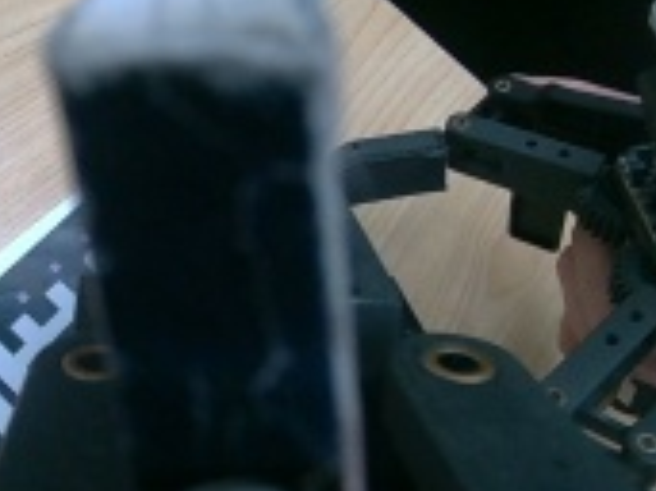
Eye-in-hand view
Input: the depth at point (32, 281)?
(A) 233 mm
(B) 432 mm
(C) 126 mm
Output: (A) 233 mm
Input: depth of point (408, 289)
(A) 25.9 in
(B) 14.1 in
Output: (B) 14.1 in
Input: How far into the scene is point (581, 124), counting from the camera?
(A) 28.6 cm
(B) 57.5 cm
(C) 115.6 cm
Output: (A) 28.6 cm
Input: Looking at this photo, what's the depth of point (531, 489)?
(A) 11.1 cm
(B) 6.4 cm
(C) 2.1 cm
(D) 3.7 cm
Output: (B) 6.4 cm
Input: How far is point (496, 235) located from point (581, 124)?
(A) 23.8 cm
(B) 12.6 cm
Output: (B) 12.6 cm
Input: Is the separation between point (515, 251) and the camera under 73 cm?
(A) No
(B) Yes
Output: (B) Yes
